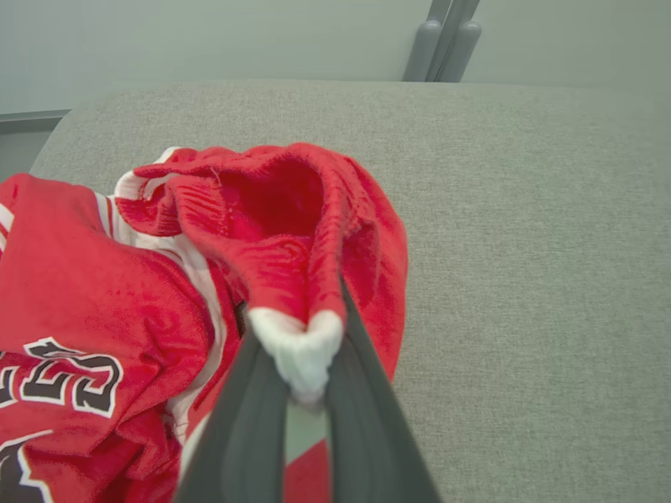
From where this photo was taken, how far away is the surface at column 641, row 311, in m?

0.249 meters.

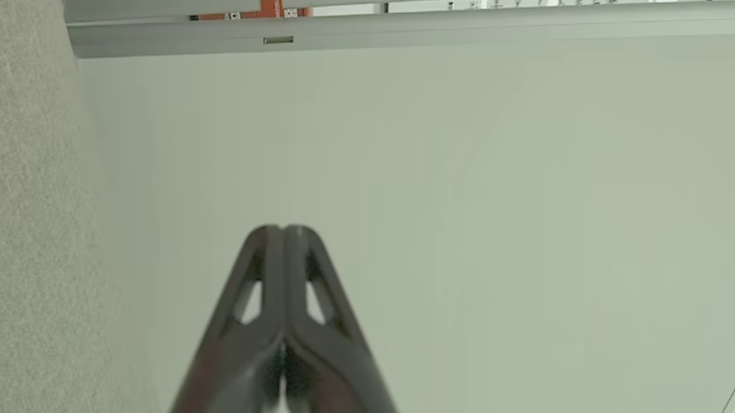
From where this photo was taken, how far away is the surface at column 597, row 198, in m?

0.874 meters.

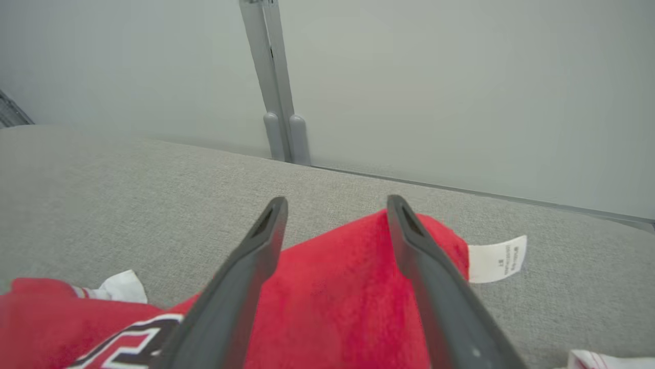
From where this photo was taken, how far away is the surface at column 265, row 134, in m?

0.681 meters.

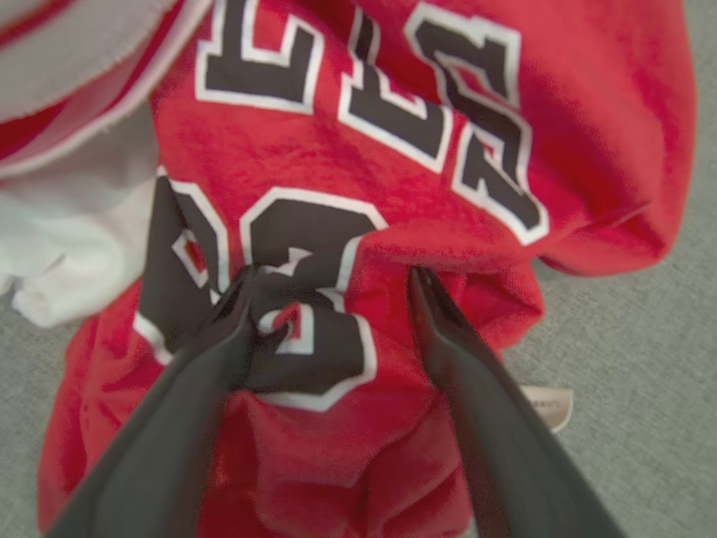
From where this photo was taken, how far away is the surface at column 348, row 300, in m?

0.095 meters.

